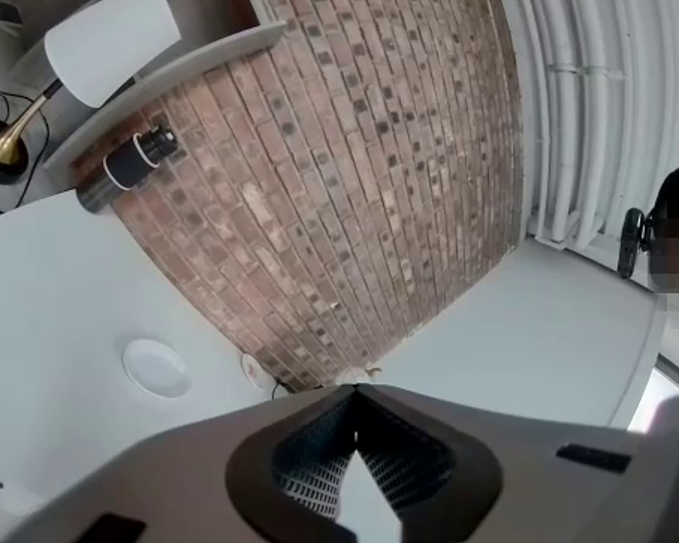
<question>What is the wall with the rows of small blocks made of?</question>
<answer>Brick</answer>
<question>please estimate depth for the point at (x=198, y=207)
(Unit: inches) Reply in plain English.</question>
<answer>From where the picture was taken, the point at (x=198, y=207) is about 21.5in away.</answer>
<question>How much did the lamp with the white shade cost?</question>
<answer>The photo doesn't show the lamp's price, so I can't tell.</answer>
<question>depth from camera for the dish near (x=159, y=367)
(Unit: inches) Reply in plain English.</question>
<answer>The dish near (x=159, y=367) appears at a camera distance of 14.6in.</answer>
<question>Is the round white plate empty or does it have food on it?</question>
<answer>Empty</answer>
